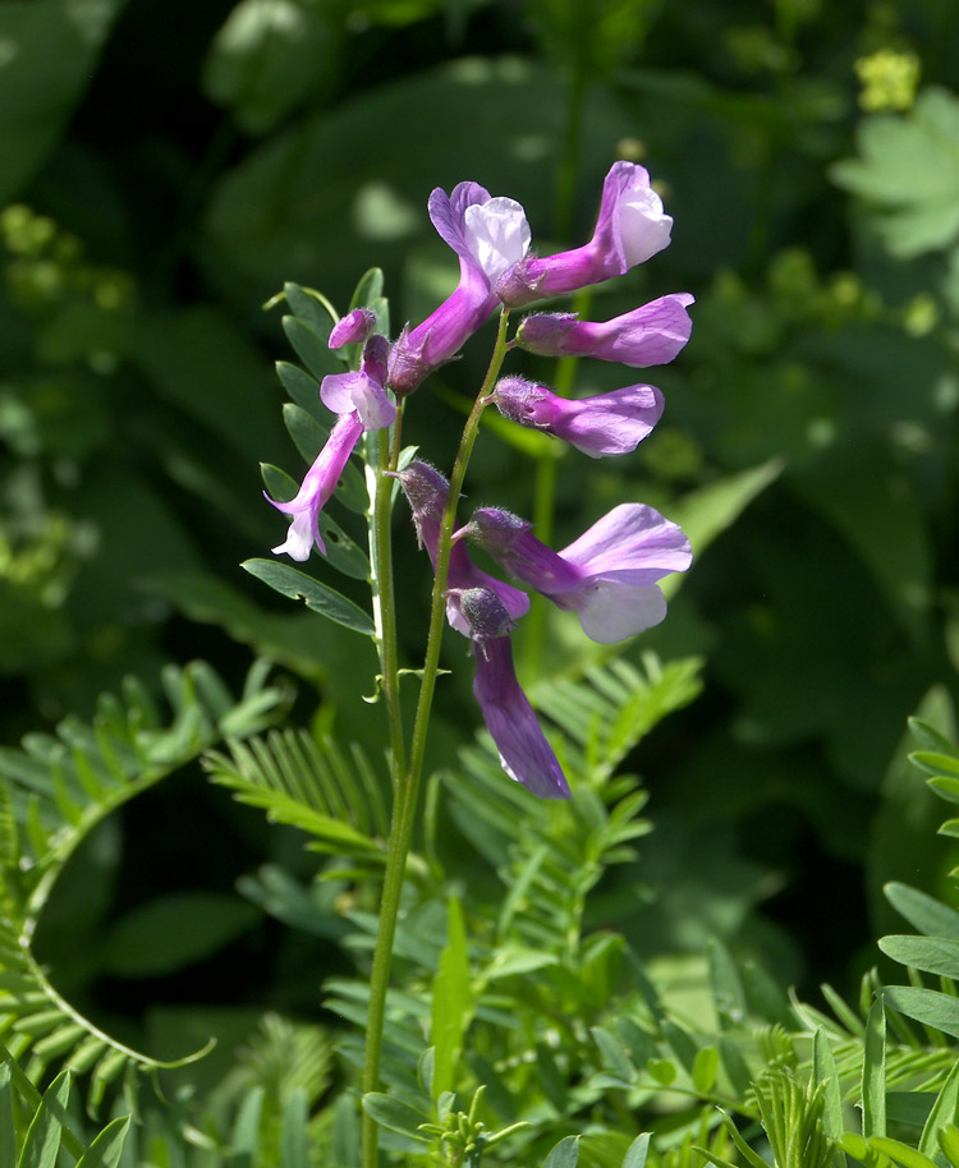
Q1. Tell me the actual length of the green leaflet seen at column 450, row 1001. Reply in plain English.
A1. Roughly 22 millimetres.

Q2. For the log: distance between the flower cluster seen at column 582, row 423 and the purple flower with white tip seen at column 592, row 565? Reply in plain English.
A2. About 14 millimetres apart.

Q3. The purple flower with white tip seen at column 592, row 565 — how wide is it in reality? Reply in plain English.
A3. Somewhere near 13 millimetres.

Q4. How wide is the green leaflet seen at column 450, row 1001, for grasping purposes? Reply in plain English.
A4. The green leaflet seen at column 450, row 1001: about 4 millimetres.

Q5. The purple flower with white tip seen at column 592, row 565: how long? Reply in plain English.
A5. About 23 millimetres.

